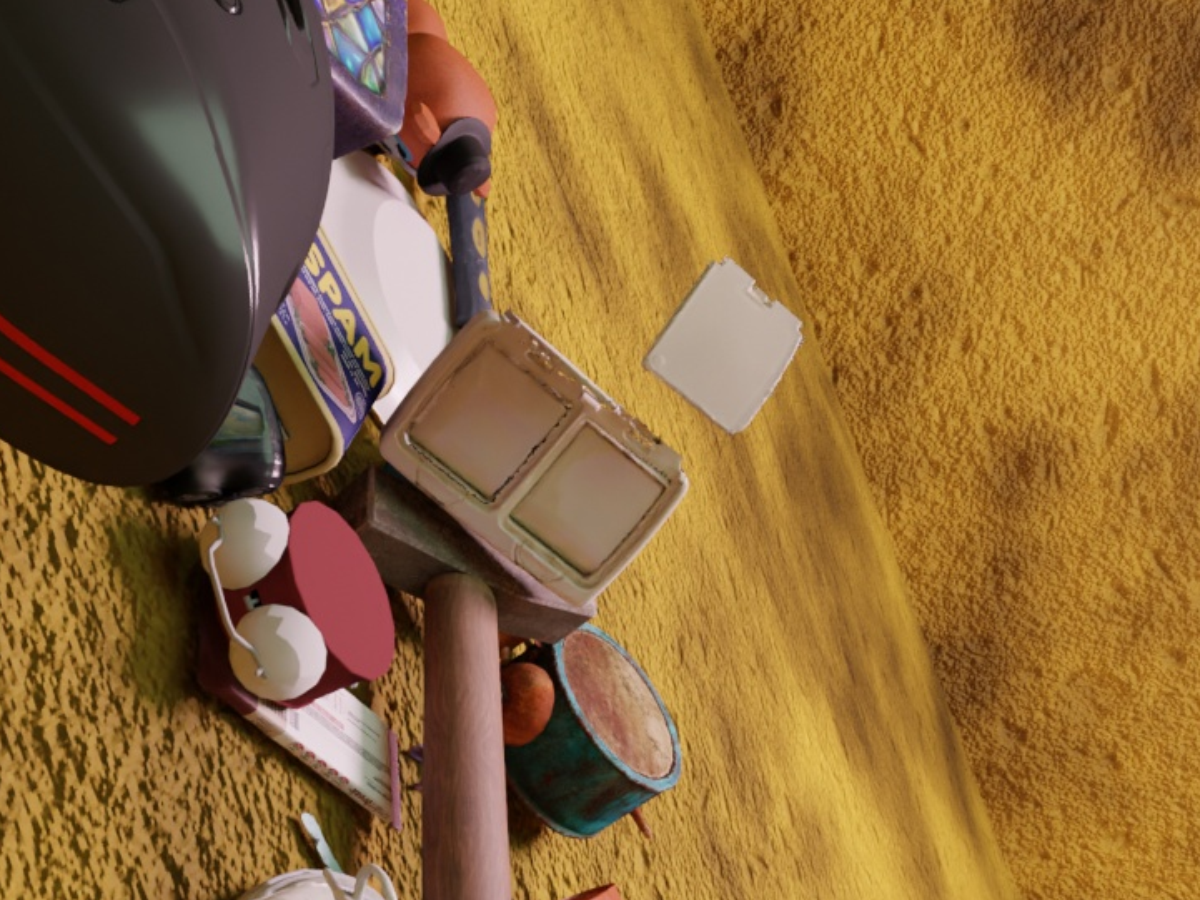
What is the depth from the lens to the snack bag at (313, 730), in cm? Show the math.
Opposite edges: (197, 632), (402, 786)
True size across the view ≈ 11.7 cm
Apparent size = √((402 - 197)² + (786 - 632)²) = 256 px
Focal length ≈ 1530 px
Distance from the camera = focal length · true size / apparent size = 1530 · 11.7 / 256 = 69.9 cm
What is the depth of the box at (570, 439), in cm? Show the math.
Opposite edges: (728, 259), (484, 546)
True size across the view ≈ 18.3 cm
Apparent size = √((728 - 484)² + (546 - 259)²) = 377 px
Distance from the camera = focal length · true size / apparent size = 1530 · 18.3 / 377 = 74.3 cm
